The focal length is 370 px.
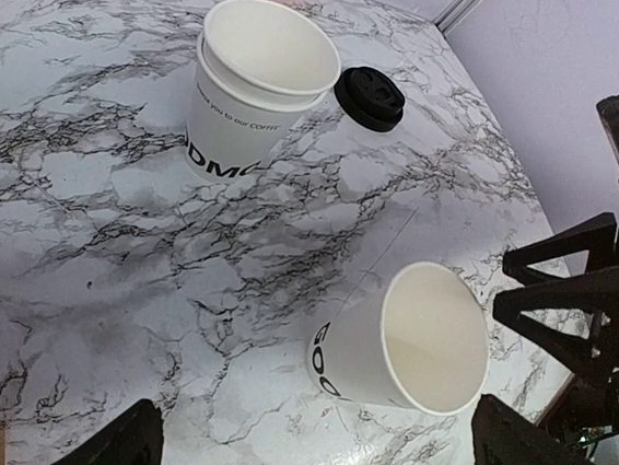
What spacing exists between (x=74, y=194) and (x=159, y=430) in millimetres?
205

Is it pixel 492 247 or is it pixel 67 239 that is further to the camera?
pixel 492 247

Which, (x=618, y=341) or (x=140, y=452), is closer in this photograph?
(x=140, y=452)

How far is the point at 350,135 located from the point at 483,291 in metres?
0.233

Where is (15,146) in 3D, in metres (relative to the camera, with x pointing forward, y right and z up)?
(0.218, -0.227, 0.066)

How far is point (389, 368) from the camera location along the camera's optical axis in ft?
0.538

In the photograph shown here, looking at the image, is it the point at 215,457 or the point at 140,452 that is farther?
the point at 215,457

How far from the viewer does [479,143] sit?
1.725 ft

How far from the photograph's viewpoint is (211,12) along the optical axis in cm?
18.6

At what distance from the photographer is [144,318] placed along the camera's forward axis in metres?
0.224

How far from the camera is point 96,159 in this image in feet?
0.814

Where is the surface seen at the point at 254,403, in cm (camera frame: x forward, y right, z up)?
(23.4, -3.8, -11.7)

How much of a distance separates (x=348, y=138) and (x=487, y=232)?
219mm

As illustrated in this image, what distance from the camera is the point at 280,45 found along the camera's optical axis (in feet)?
0.753

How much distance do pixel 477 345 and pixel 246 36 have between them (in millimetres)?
247

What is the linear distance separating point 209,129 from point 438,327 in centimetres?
19.9

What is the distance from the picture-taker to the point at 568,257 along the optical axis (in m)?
0.555

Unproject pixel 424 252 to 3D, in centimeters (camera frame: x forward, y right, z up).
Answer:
(36.7, 11.9, -2.0)

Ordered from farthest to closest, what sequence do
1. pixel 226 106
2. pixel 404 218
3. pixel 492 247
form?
pixel 492 247, pixel 404 218, pixel 226 106

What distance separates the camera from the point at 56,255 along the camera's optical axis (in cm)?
21.0

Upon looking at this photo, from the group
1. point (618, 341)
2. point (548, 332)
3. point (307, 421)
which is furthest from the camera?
point (307, 421)

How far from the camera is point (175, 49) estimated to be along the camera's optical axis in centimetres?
32.5

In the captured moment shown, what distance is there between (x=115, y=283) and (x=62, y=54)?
22.7cm
